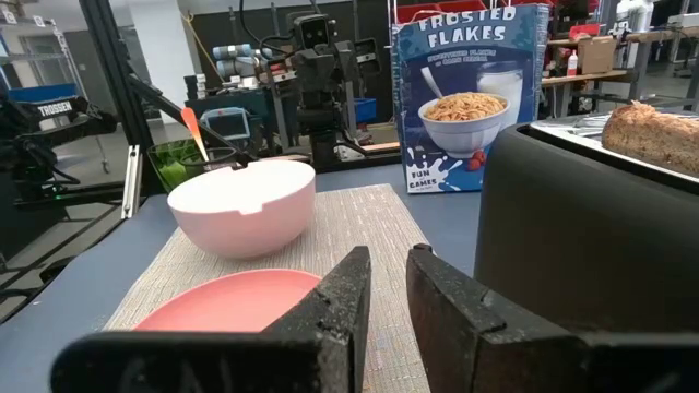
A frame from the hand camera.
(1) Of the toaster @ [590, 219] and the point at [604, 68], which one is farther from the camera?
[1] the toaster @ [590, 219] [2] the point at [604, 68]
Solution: 2
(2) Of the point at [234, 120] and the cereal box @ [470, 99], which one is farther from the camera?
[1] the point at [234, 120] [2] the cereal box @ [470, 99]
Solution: 1
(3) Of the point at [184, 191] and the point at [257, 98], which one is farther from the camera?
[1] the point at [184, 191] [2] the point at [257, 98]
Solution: 2
